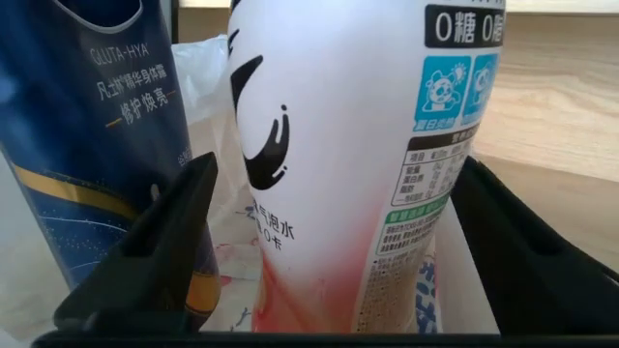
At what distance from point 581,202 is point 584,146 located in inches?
2.51

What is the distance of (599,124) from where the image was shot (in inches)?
12.18

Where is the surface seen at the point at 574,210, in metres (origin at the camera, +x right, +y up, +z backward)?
(0.293, -0.040, -0.346)

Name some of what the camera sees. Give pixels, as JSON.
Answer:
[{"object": "bottle", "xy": [338, 165]}, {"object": "blue tube", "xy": [97, 145]}]

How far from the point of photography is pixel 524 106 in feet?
1.09

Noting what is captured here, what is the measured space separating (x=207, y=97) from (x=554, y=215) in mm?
387

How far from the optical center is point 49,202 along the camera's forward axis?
9.9 cm

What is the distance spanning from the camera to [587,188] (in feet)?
1.10

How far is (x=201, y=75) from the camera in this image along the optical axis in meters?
0.20

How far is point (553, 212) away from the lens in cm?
35.5

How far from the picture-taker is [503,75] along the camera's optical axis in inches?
13.14

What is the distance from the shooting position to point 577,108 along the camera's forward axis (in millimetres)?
313

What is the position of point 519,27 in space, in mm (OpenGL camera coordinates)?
(211, 146, -313)

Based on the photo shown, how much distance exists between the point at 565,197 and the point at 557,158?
4.7 cm
